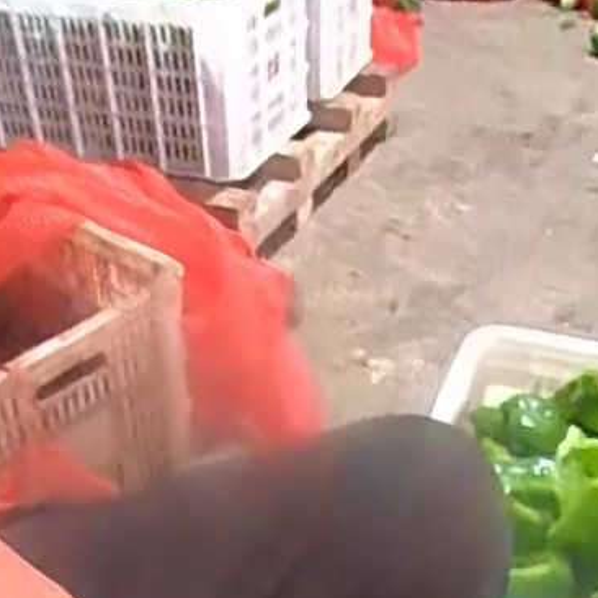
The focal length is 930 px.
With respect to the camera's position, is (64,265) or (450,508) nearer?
(450,508)

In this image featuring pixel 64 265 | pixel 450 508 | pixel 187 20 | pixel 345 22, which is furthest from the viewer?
pixel 345 22

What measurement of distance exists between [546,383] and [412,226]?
0.814 meters

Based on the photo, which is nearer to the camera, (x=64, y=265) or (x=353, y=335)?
(x=64, y=265)

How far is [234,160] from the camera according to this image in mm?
1581

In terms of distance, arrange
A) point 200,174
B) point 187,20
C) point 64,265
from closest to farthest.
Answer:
point 64,265 < point 187,20 < point 200,174

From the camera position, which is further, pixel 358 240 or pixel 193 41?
pixel 358 240

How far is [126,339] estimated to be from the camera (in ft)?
3.156

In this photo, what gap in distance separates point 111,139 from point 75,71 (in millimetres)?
115

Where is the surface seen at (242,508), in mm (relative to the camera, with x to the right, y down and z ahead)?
(-39, 145, 632)

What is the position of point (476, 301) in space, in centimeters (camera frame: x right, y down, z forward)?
(28.7, 0.5, 151.6)

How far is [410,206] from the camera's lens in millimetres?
1709

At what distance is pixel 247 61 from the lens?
4.554 ft

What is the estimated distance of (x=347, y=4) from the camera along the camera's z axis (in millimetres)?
1554

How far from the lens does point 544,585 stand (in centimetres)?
65.6

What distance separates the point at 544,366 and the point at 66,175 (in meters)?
0.631

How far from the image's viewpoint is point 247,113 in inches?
57.77

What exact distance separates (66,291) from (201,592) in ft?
1.769

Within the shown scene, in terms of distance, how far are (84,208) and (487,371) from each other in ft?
1.649

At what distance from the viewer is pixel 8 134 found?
1.529m

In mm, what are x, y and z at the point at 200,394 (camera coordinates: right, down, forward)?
(-122, 118, 1134)

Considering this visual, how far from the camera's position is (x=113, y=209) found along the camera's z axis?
3.641 feet

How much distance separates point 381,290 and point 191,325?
16.61 inches
